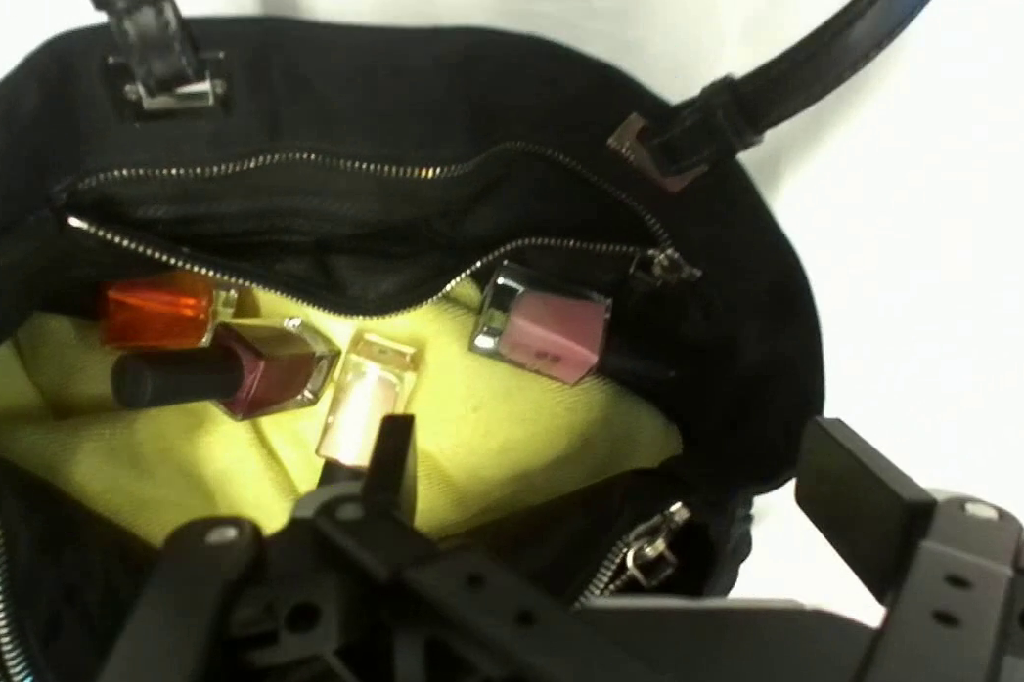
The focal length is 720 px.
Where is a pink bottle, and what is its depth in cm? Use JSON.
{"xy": [555, 330], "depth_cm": 24.6}
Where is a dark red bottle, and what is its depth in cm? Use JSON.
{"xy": [276, 368], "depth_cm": 24.3}
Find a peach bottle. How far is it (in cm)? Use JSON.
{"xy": [364, 405], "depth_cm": 25.5}
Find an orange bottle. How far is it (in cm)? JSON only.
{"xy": [156, 313], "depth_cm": 24.8}
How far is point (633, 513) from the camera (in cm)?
20.9
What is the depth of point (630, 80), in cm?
18.3
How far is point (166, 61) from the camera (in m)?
0.16
